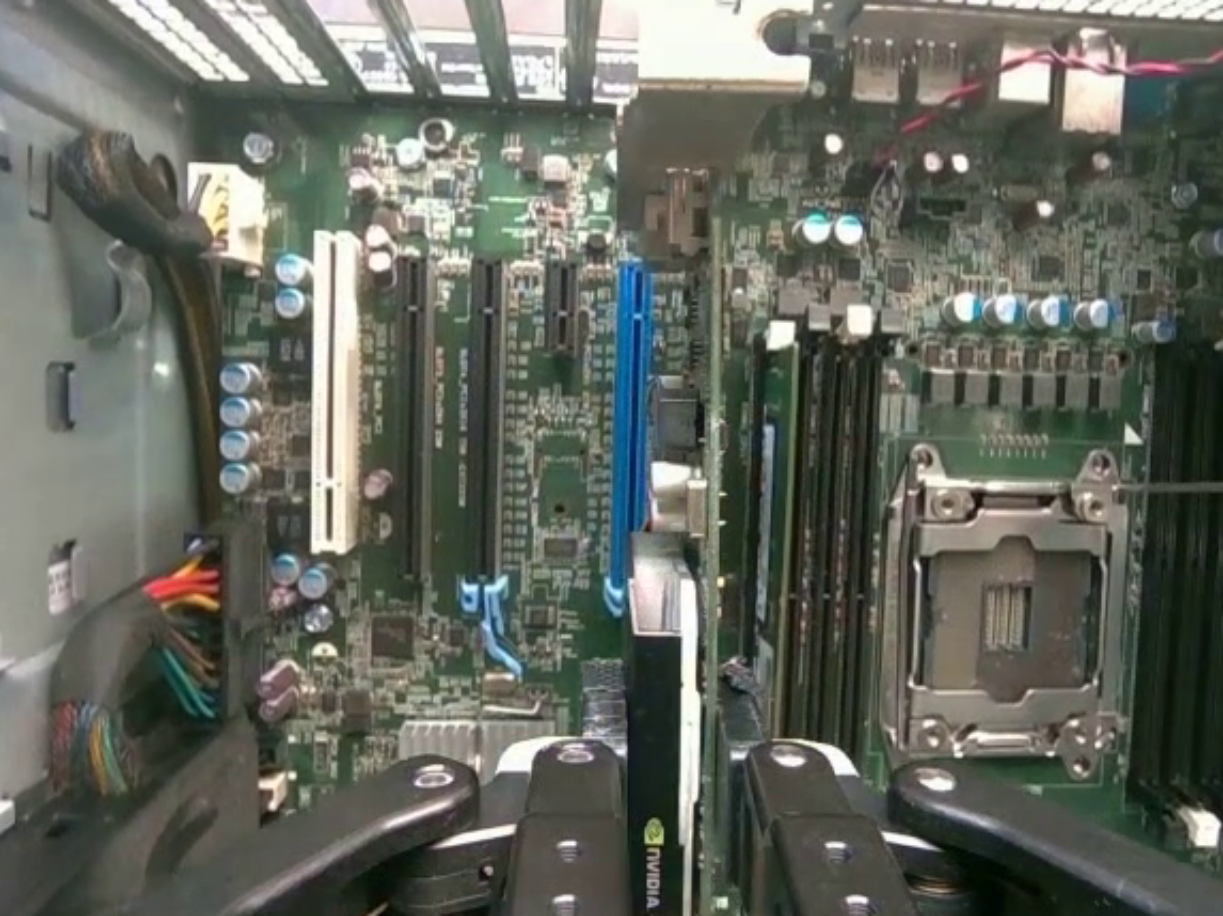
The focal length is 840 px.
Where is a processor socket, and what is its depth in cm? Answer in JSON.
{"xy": [1002, 566], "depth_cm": 25.1}
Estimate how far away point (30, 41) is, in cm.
16.1
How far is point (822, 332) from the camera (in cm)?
22.8
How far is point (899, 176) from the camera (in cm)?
24.1
